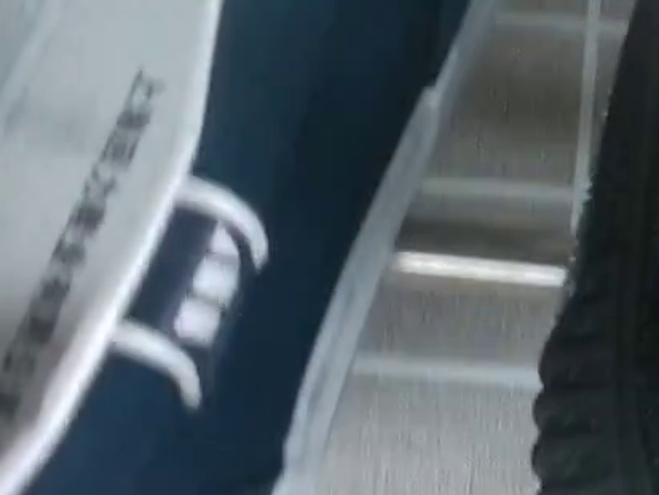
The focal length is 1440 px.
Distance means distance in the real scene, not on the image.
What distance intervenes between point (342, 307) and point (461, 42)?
41 millimetres

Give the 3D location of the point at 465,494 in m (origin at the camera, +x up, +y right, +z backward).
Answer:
(-0.048, 0.026, -0.283)

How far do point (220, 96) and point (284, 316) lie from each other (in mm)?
28

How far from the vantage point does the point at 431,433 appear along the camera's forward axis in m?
0.29

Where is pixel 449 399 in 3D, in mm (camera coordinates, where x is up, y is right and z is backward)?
(-30, 24, -289)

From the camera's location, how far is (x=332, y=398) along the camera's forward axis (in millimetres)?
197

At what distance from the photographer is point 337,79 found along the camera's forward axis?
0.18 m

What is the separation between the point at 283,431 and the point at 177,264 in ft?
0.11

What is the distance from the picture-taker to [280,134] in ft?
0.56

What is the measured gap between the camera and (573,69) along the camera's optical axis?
0.31 metres

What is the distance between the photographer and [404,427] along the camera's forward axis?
0.29 meters

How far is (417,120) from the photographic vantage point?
19.8 centimetres

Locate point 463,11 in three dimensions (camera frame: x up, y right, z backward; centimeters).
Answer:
(3.2, 1.8, -19.8)

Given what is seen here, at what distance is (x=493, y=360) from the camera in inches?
11.41

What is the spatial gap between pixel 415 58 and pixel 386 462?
4.61 inches

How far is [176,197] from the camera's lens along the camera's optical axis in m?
0.16
